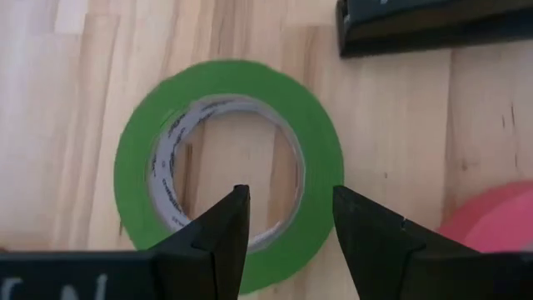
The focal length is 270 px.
For an observer opposite the camera and looking at it, does the black stapler located at (384, 26) appear to the right of the green tape roll located at (217, 87)?
no
If I tell the robot to shift its gripper rightward in the camera frame, will that help it reach the black stapler located at (384, 26)?
yes
Reading the image line by line, starting at the top like a page of text, which of the black stapler located at (384, 26) or the green tape roll located at (217, 87) comes earlier?
the black stapler
To tow the green tape roll located at (217, 87) farther from the red-pink tape roll located at (489, 225), which way should the robot drag it, left or right?
left
